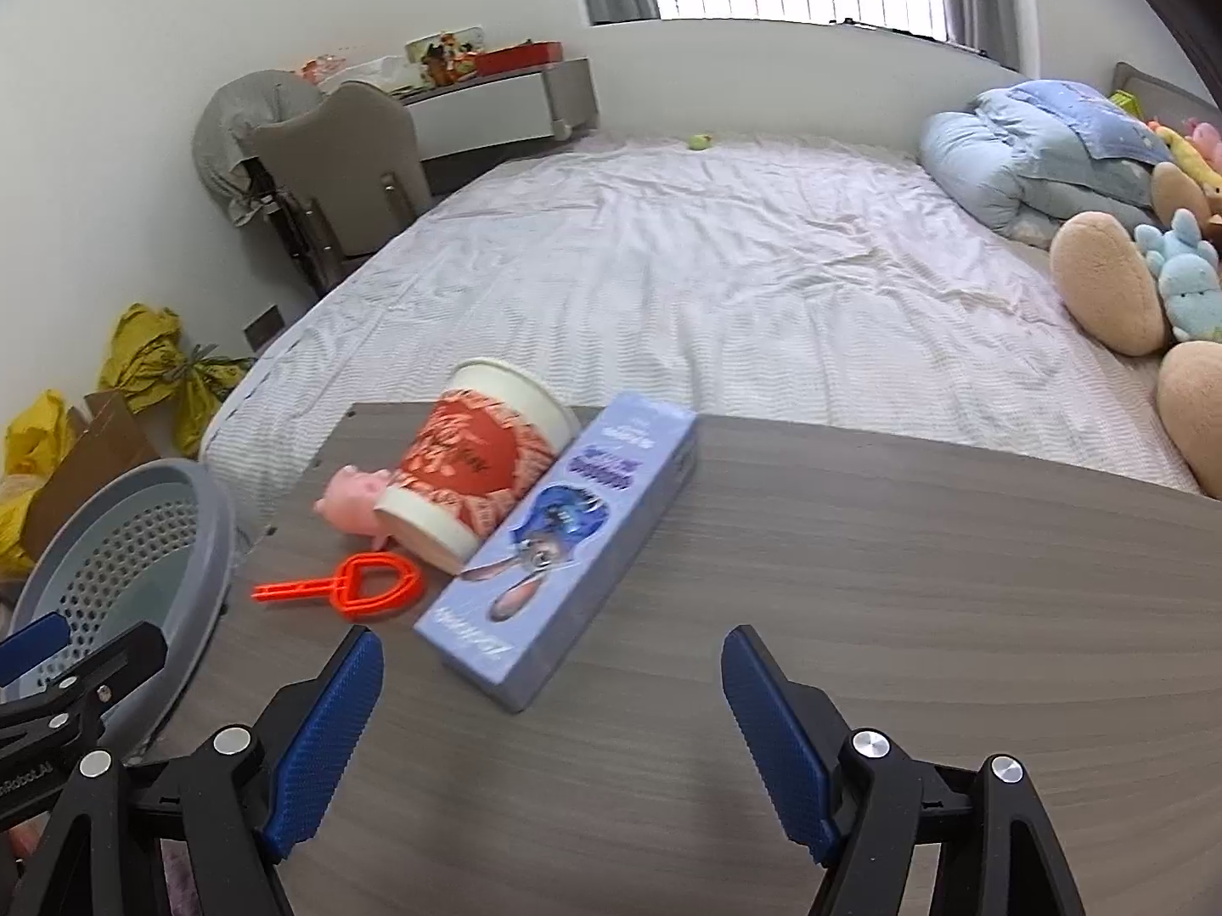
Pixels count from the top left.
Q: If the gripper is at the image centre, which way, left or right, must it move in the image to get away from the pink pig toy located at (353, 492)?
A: right
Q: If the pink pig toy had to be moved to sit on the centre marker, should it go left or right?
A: right
